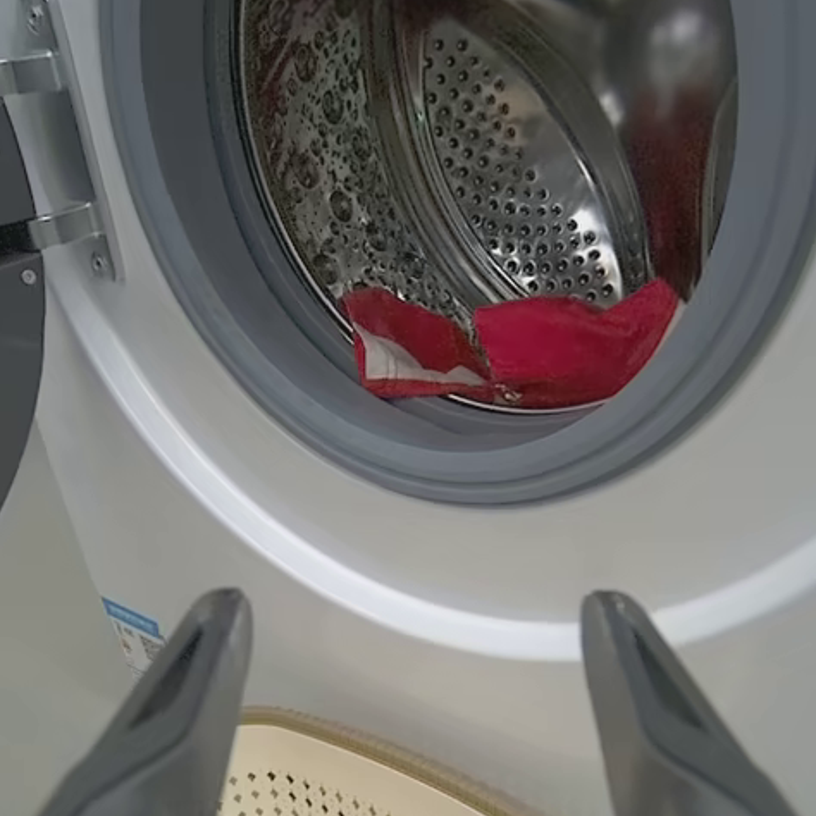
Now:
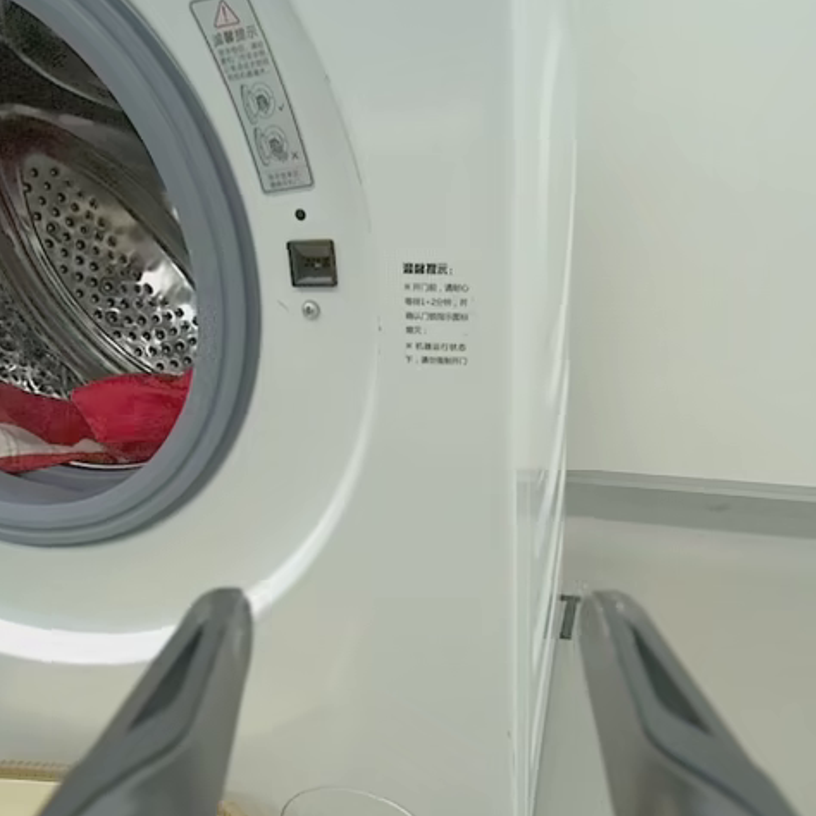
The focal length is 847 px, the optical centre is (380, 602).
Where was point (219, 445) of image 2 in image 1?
[695, 410]
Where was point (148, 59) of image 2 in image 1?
out of view
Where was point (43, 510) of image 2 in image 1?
[420, 453]
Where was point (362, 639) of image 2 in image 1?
out of view
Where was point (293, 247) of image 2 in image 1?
out of view
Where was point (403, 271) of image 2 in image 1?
out of view
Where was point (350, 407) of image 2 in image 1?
out of view
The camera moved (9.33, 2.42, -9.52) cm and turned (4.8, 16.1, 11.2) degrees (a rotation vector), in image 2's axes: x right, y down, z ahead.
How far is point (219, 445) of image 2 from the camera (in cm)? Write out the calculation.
Match in image 1: (695, 410)
Lens distortion: small
Without the rotation = (695, 410) rotated by (-4.8, -16.1, -11.2) degrees = (409, 461)
Shift in x = 409 - 219 = 190 px
Pixels from centre = 409 - 380 = 29 px
Depth = (focal length * move right - pixels from centre * move ahead) / shift = (847 * 9.33 - 29 * (-9.52)) / 190 = (7902.51 - (-276.08)) / 190 = 8178.59 / 190 = 43.0 cm
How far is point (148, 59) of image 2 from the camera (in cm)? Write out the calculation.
Match in image 1: out of view, so can't triangulate
Estimated depth ≈ 34.5 cm
